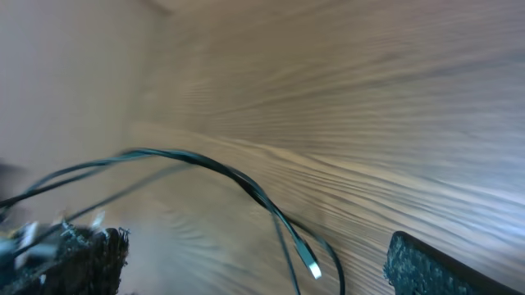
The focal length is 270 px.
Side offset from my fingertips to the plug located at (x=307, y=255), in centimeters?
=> That's 5.0 centimeters right.
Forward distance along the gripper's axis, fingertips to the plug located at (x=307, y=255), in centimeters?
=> Roughly 14.0 centimeters ahead of the tips.
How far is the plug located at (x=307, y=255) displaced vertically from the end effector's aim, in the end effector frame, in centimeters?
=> I'd say 15.5 centimeters down.
